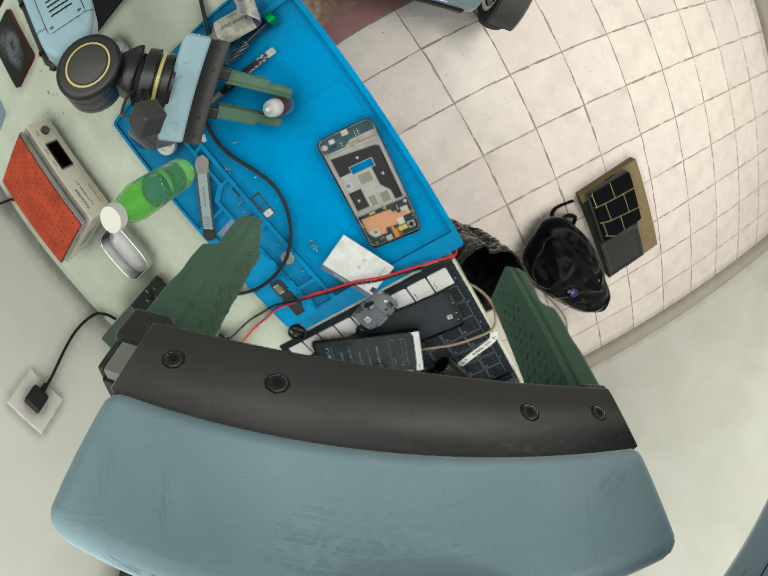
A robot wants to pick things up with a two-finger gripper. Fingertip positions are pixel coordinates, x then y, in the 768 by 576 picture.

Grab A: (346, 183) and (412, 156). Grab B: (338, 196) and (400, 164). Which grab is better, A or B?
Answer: B

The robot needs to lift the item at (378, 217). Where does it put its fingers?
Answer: [[338, 196], [402, 167]]

